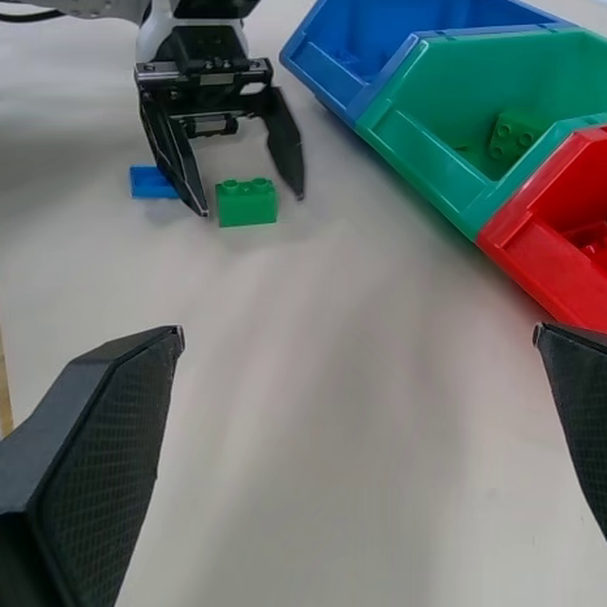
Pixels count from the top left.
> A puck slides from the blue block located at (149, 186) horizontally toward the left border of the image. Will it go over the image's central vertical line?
no
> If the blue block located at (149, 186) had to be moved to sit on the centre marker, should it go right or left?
right
